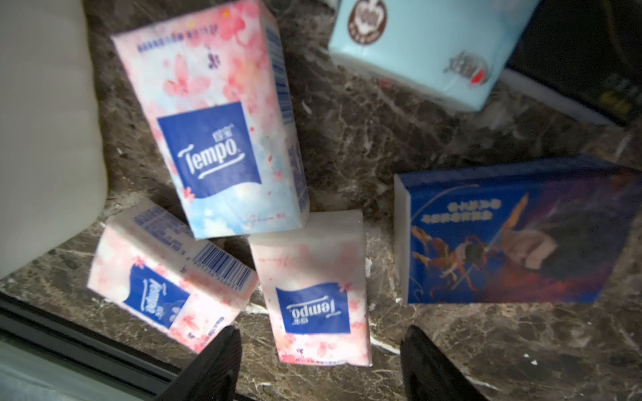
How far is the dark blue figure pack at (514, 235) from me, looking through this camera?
8.3 cm
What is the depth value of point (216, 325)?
12.0 cm
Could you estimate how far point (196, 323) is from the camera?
12.1 cm
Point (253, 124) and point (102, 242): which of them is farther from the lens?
Point (102, 242)
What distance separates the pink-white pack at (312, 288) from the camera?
10.3 cm
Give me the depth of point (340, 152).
10.6 cm
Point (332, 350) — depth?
11.6 cm
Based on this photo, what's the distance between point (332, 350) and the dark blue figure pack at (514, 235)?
9.4 cm
